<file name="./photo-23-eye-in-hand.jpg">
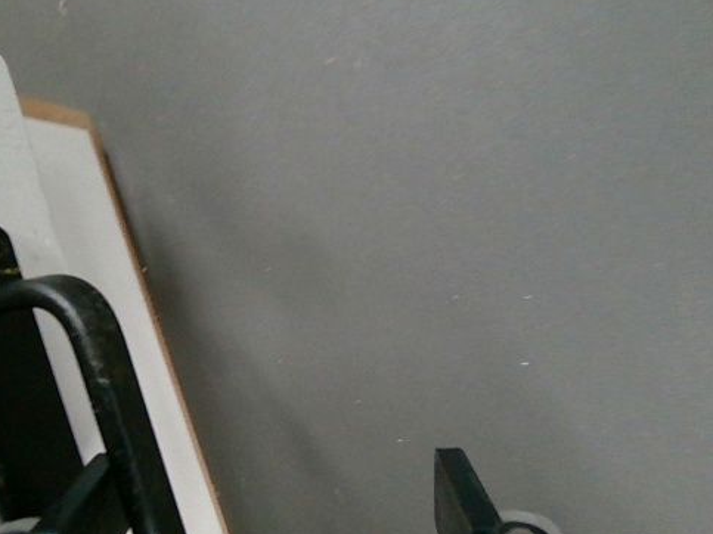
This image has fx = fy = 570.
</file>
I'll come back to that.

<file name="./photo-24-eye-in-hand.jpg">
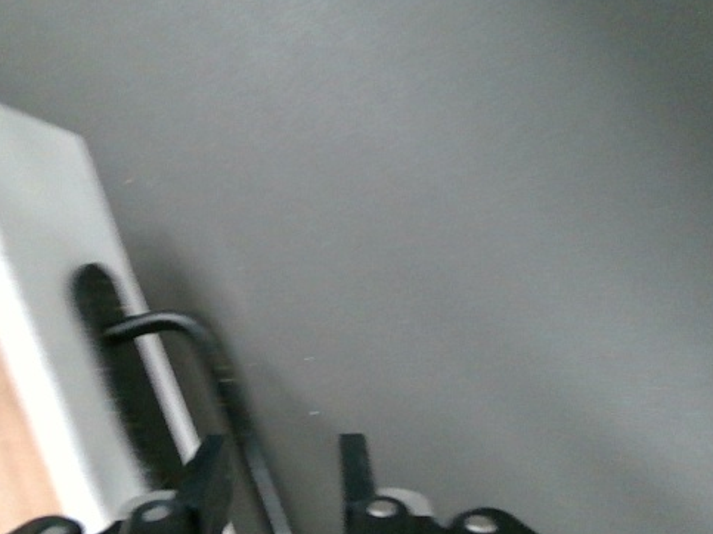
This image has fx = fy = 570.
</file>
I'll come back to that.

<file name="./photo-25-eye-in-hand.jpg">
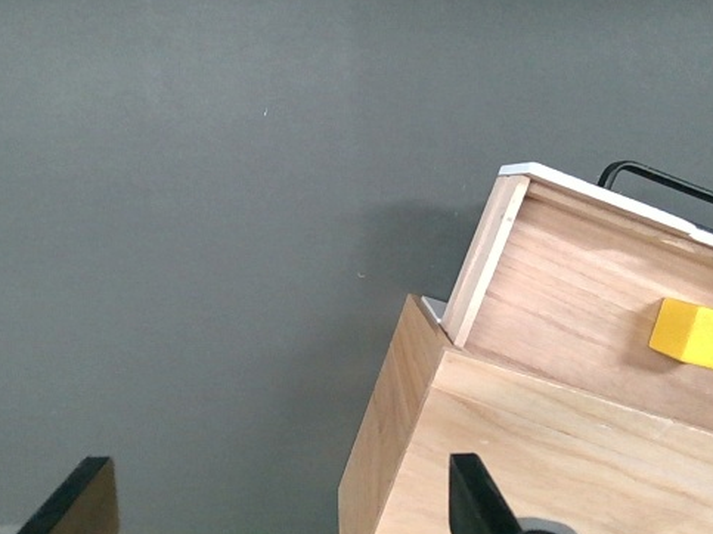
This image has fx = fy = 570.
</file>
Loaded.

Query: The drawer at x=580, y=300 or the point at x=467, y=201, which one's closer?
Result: The drawer at x=580, y=300.
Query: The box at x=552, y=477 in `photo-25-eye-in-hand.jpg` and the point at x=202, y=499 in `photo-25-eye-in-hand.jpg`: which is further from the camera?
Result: The point at x=202, y=499 in `photo-25-eye-in-hand.jpg`.
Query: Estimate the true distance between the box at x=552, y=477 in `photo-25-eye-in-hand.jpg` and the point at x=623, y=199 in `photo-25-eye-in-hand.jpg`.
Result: 22.6 cm.
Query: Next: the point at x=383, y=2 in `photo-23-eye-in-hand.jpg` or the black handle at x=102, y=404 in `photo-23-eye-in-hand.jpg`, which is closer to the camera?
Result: The black handle at x=102, y=404 in `photo-23-eye-in-hand.jpg`.
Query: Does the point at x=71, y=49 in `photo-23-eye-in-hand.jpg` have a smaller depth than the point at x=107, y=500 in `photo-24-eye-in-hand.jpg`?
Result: No.
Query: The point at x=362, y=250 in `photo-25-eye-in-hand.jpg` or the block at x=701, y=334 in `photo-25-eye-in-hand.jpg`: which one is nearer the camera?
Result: The block at x=701, y=334 in `photo-25-eye-in-hand.jpg`.
